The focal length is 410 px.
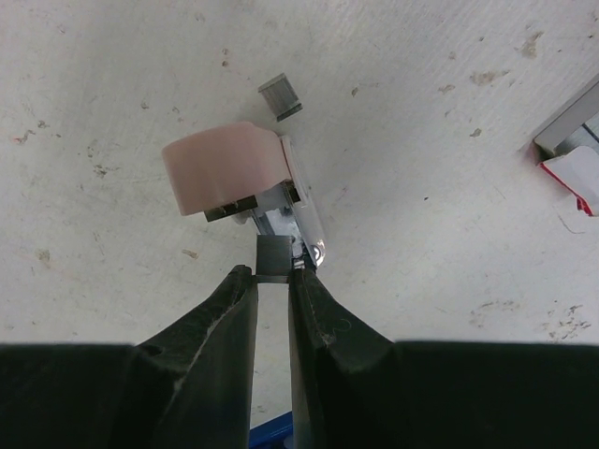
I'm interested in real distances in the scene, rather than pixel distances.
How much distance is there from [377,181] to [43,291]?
0.534 ft

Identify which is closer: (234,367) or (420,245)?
(234,367)

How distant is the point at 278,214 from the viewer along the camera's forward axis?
0.475ft

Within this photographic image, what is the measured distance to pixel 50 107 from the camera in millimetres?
139

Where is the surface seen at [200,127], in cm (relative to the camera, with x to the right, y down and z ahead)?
(-3.6, -3.6, 14.8)

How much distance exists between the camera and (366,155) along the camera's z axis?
0.159 meters

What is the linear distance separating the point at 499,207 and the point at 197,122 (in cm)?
12.9

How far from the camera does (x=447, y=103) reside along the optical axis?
0.149m

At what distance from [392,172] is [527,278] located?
9.5 cm

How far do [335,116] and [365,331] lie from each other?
89 millimetres

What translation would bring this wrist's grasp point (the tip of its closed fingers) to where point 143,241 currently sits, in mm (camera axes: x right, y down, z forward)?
(-58, -10, 26)

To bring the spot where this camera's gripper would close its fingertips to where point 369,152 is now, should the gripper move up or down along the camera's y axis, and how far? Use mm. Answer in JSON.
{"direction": "up", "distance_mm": 46}

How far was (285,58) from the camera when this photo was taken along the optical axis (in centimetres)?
13.6

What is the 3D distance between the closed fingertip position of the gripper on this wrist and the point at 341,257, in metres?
0.048

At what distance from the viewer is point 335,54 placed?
137 millimetres

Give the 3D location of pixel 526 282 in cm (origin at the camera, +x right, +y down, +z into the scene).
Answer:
(11.1, 2.9, 20.3)

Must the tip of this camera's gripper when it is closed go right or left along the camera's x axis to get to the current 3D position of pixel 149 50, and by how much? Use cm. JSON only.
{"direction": "left", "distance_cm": 3.9}

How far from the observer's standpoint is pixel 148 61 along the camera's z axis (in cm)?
13.3

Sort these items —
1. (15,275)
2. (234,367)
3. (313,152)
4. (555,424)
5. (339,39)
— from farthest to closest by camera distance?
(15,275) > (313,152) > (339,39) > (234,367) > (555,424)

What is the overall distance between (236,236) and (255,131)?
0.095 meters

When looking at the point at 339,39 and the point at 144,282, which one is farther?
the point at 144,282

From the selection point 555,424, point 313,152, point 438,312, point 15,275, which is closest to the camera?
point 555,424

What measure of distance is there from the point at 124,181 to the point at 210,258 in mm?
50

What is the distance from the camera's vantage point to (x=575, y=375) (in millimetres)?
33

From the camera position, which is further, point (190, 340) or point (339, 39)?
point (339, 39)

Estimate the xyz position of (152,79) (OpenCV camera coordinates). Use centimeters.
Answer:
(-5.1, -5.0, 13.7)

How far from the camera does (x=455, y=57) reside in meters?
0.140
